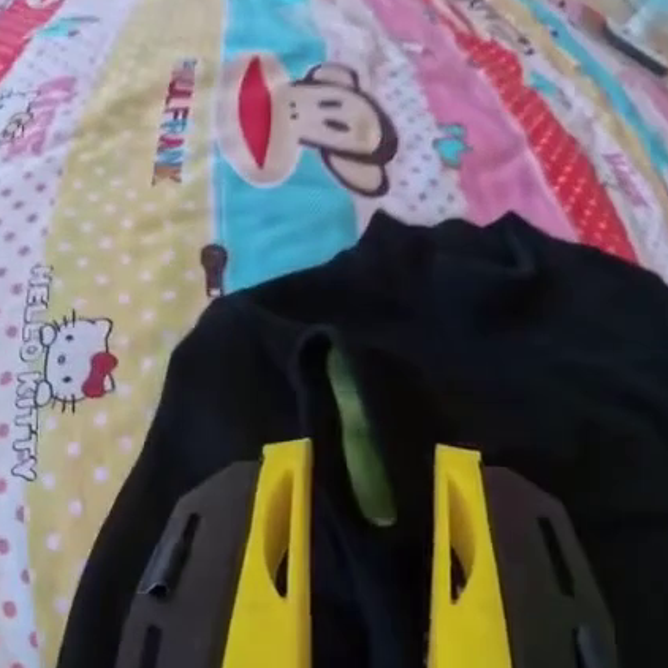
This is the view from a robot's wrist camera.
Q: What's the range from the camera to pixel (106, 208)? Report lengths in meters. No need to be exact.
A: About 0.30 meters.
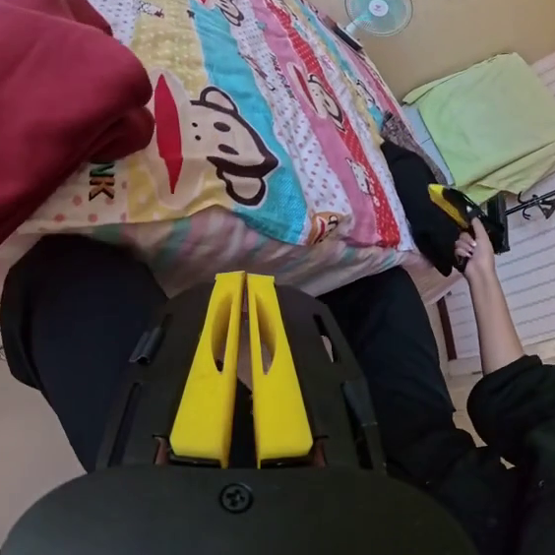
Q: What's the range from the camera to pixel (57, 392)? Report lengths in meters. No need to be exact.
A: About 0.16 meters.
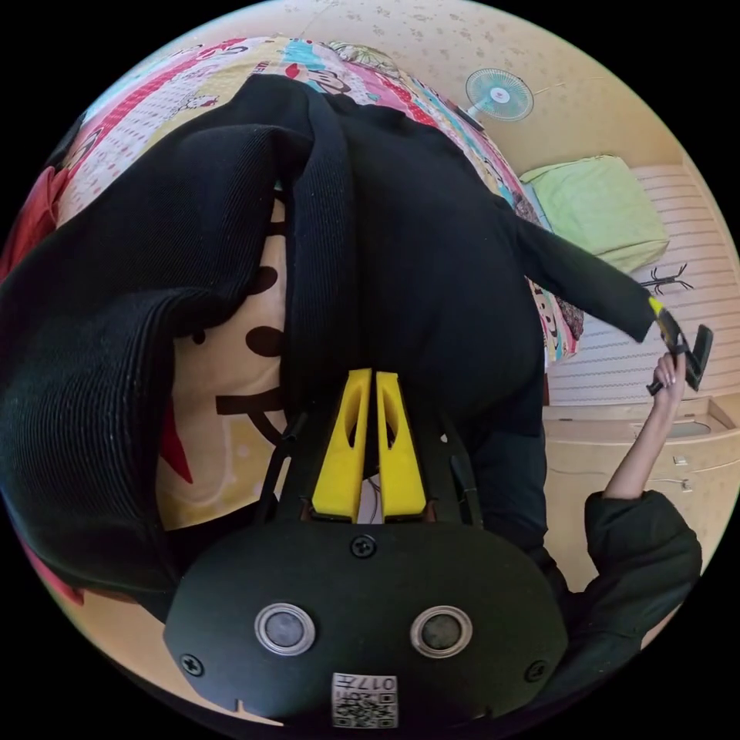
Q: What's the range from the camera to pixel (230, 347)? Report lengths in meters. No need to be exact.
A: About 0.10 meters.
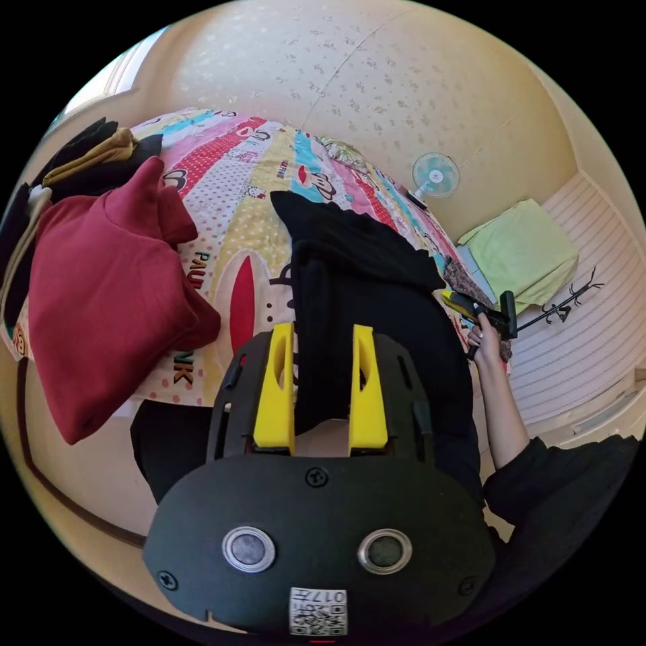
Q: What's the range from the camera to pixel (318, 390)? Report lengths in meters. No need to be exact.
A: About 0.23 meters.
